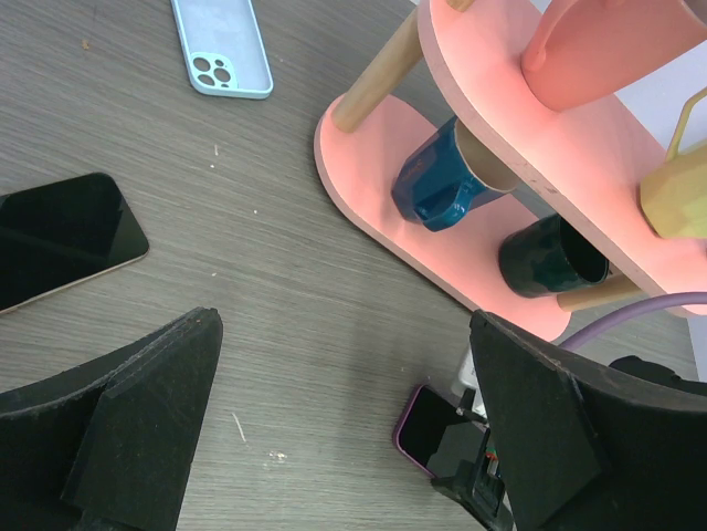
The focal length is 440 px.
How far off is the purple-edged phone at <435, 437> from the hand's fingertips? 31.9 centimeters
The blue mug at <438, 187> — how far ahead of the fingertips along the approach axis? 21.8 centimeters
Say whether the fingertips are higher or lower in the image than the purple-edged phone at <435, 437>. Higher
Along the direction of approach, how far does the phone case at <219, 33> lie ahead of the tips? 37.3 centimeters
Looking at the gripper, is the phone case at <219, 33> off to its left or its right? Left
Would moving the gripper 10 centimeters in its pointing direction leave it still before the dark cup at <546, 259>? Yep
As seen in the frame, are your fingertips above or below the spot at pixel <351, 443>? Above
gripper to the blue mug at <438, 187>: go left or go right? Right
